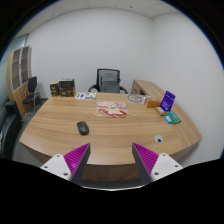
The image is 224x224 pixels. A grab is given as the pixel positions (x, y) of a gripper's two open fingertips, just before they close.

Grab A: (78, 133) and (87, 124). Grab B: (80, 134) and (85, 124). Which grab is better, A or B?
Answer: A

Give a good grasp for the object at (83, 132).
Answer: [[76, 130], [89, 126]]

